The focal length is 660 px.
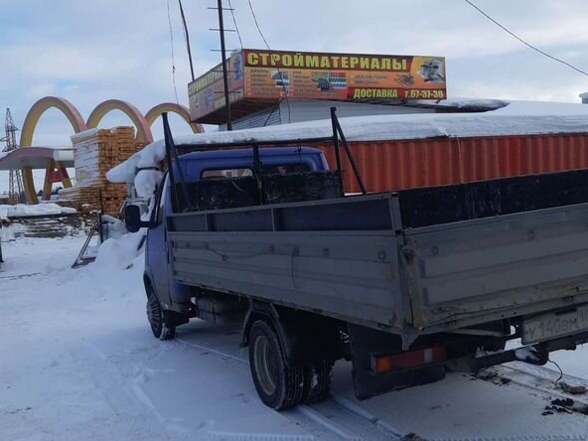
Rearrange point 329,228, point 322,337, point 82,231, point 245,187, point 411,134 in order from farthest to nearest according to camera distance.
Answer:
point 82,231 > point 411,134 > point 245,187 > point 322,337 > point 329,228

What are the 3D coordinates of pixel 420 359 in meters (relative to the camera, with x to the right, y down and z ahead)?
(0.75, 0.82, 3.90)

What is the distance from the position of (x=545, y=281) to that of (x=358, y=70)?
23.8 m

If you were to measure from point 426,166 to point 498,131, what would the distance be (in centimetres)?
189

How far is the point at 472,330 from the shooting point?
3.57 m

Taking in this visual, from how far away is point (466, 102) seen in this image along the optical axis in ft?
92.1

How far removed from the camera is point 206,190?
21.7ft

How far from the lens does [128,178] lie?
47.5 feet

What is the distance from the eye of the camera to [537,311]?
356 cm

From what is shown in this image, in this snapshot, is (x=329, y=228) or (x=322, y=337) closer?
(x=329, y=228)

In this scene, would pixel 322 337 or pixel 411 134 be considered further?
pixel 411 134

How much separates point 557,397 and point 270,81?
68.9 ft

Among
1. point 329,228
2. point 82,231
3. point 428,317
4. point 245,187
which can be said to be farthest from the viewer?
point 82,231

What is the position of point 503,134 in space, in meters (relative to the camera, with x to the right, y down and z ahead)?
(4.61, -1.89, 14.56)

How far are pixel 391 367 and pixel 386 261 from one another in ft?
3.03

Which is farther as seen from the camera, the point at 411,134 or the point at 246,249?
the point at 411,134

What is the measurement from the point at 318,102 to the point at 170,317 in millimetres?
19471

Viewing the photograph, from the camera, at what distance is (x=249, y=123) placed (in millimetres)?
27459

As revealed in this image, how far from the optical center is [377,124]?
14.1 m

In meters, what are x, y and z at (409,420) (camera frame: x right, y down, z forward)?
(0.80, 1.38, 4.51)

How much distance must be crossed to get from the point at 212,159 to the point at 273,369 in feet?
8.40

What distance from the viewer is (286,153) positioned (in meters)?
6.93

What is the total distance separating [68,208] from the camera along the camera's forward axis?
2749 cm
